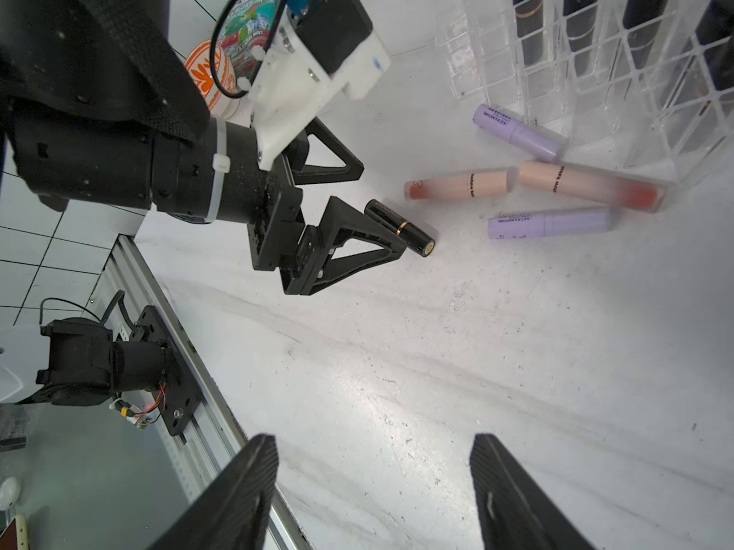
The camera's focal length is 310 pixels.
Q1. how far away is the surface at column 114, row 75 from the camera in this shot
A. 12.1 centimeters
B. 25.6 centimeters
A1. A. 12.1 centimeters

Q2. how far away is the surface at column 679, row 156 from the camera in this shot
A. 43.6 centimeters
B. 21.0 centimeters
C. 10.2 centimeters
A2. B. 21.0 centimeters

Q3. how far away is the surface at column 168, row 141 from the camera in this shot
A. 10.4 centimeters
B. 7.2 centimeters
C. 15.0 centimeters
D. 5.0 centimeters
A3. C. 15.0 centimeters

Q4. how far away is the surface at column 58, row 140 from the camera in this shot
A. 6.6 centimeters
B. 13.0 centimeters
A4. B. 13.0 centimeters

